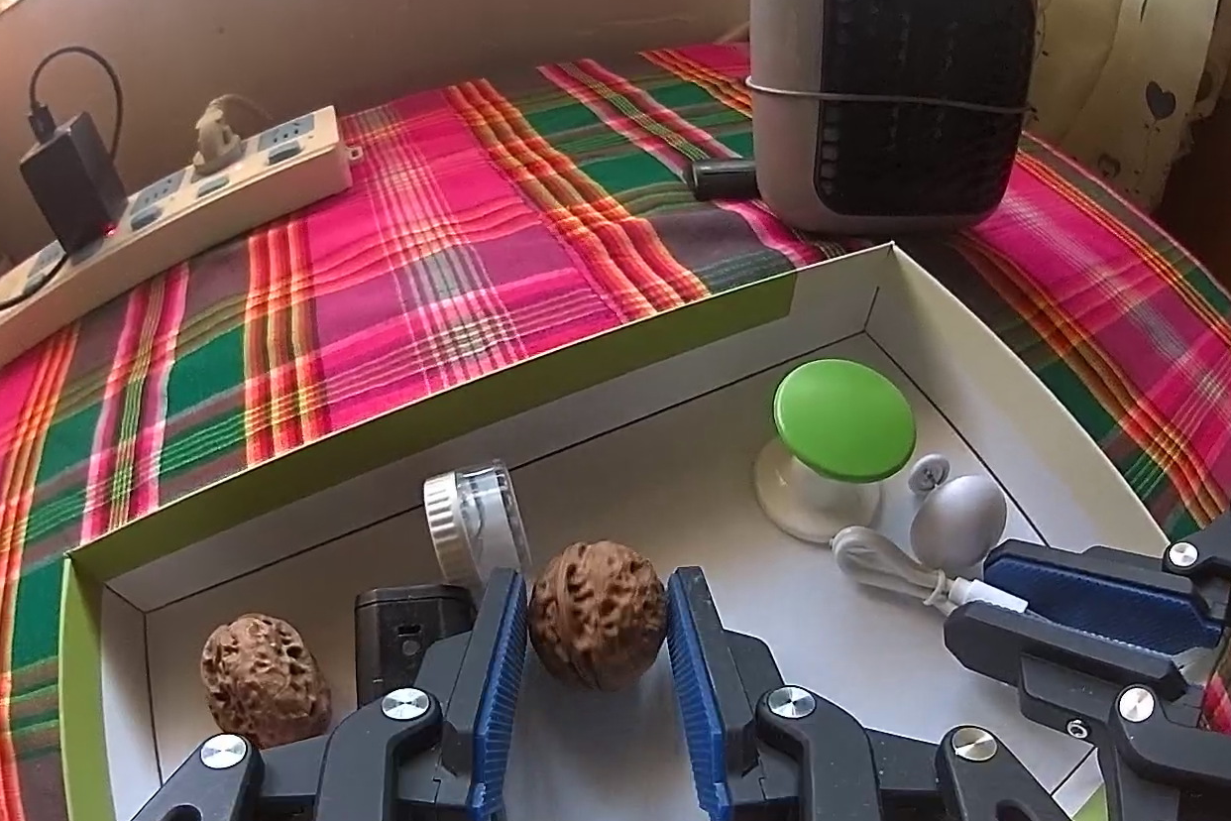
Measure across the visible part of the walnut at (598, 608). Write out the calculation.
Actual span ≈ 2.9 cm
Opposite edges: (586, 686), (610, 541)
Span in the image = sqrt((610 - 586)^2 + (686 - 541)^2) = 147 px
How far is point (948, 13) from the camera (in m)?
0.142
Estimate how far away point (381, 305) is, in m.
0.204
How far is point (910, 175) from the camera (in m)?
0.189
